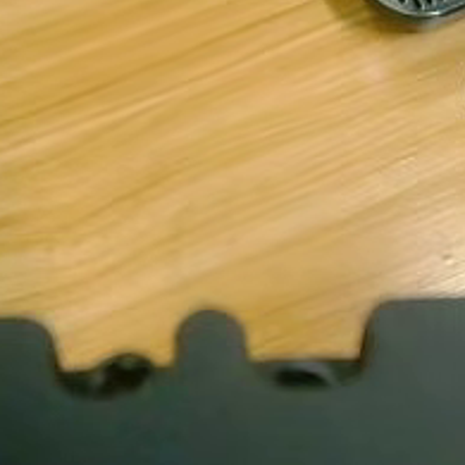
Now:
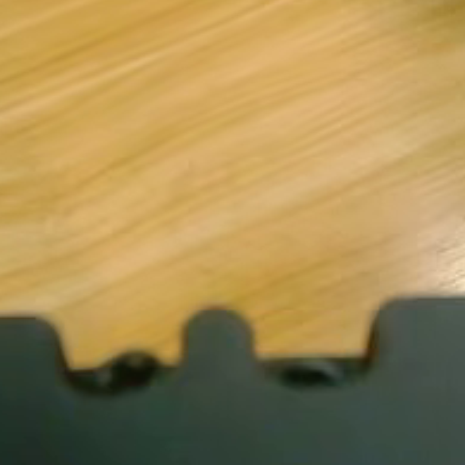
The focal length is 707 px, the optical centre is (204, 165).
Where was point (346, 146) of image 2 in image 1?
[336, 187]
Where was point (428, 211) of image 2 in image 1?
[410, 249]
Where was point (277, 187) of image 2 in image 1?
[271, 223]
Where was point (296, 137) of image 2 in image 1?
[290, 177]
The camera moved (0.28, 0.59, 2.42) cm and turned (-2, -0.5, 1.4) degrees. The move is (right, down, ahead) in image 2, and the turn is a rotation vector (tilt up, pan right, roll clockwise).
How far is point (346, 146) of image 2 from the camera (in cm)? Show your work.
Match in image 1: (336, 187)
Lens distortion: small
Without the rotation = (336, 187) rotated by (2, 0.5, -1.4) degrees = (343, 159)
Shift in y = 159 - 146 = 13 px
Pixels from centre = 159 - 165 = -6 px
Depth = (focal length * move down - pixels from centre * move ahead) / shift = (707 * 0.59 - (-6) * 2.42) / 13 = (417.13 - (-14.52)) / 13 = 431.65 / 13 = 33.2 cm
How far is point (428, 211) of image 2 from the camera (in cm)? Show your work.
Match in image 1: (410, 249)
Lens distortion: small
Without the rotation = (410, 249) rotated by (2, 0.5, -1.4) degrees = (418, 219)
Shift in x = 418 - 428 = -10 px
Pixels from centre = 418 - 204 = 214 px
Depth = (focal length * move right - pixels from centre * move ahead) / shift = (707 * 0.28 - 214 * 2.42) / (-10) = (197.96 - 517.88) / (-10) = -319.92 / (-10) = 32.0 cm
